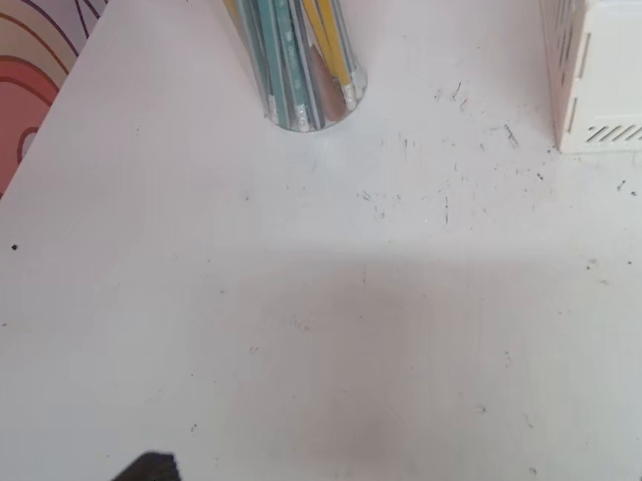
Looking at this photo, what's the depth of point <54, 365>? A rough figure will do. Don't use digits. eleven inches
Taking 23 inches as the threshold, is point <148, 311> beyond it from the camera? nope
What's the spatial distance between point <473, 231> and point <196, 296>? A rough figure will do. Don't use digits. six inches
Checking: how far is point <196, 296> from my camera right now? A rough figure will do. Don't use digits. eleven inches
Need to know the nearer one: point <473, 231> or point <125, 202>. point <473, 231>
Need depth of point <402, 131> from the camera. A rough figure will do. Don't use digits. eleven inches
